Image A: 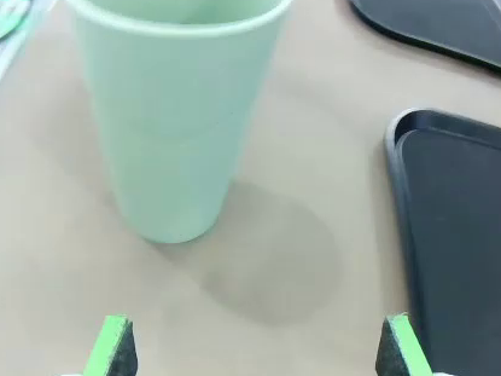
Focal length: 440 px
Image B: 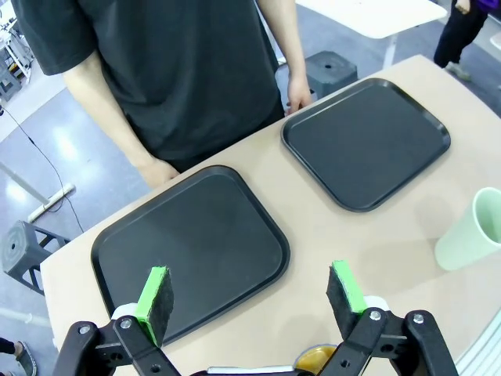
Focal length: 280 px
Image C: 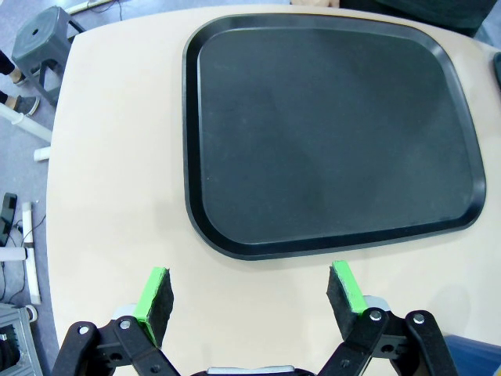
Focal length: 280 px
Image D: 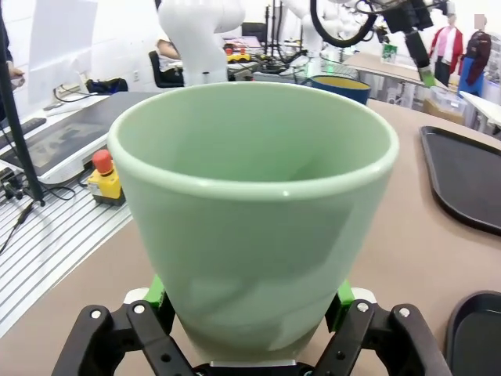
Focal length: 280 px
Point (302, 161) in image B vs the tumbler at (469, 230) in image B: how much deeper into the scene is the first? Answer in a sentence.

Point (302, 161) in image B is farther by 24.5 centimetres.

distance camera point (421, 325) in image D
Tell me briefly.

Roughly 7.9 centimetres from the viewpoint.

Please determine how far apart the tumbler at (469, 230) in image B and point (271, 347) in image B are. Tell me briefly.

Straight line: 33.8 centimetres.

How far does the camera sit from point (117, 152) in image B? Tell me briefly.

184.5 centimetres or so.

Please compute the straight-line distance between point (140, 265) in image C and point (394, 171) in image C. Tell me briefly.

Looks like 27.1 centimetres.

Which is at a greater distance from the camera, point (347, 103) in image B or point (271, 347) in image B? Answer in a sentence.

Point (347, 103) in image B is further.

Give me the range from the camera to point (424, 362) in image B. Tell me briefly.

6.6 centimetres from the camera.

